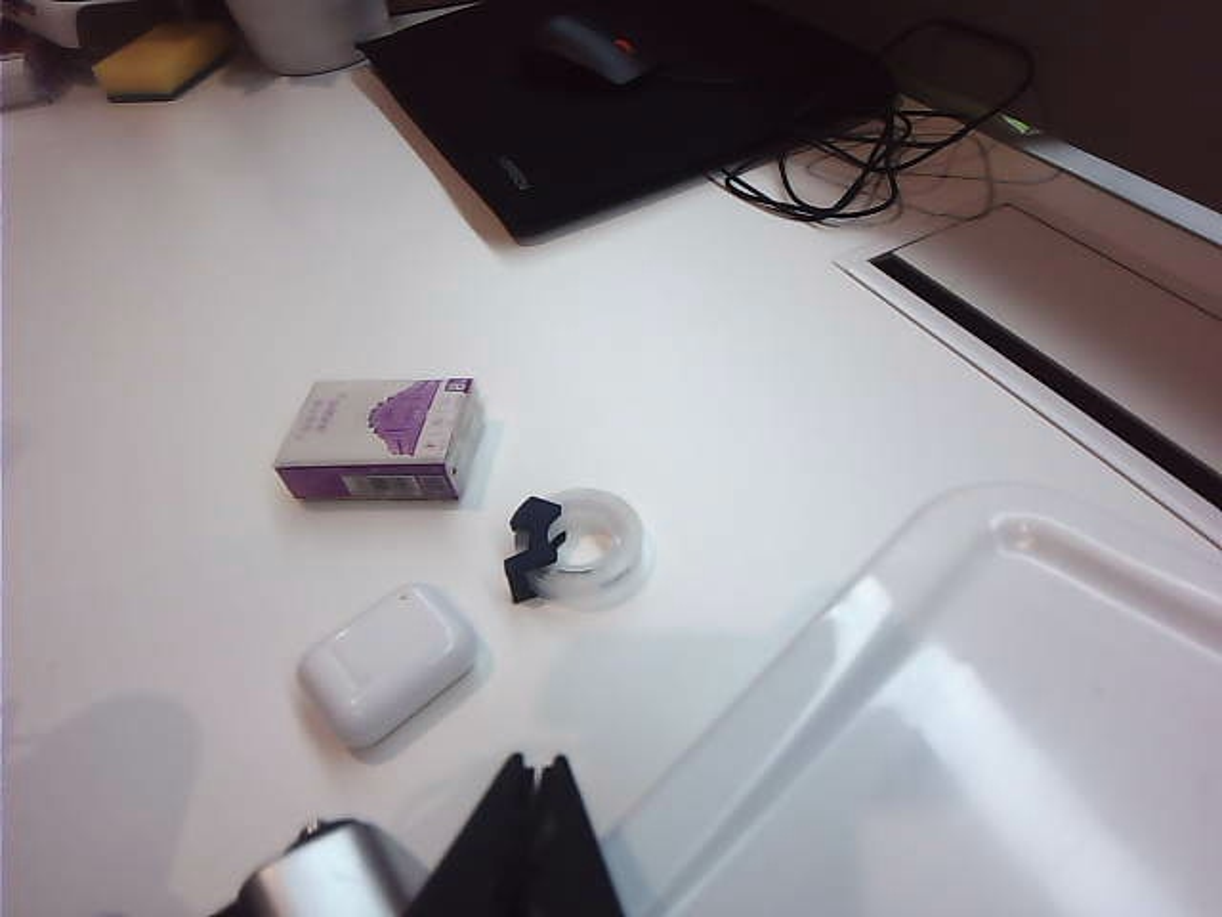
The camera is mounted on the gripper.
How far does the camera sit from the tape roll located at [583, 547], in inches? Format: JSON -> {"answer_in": 13.1}
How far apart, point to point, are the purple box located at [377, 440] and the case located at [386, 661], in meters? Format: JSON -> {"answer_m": 0.105}
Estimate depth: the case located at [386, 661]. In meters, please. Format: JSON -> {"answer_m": 0.293}
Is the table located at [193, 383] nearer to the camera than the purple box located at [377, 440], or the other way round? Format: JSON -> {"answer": "purple box"}
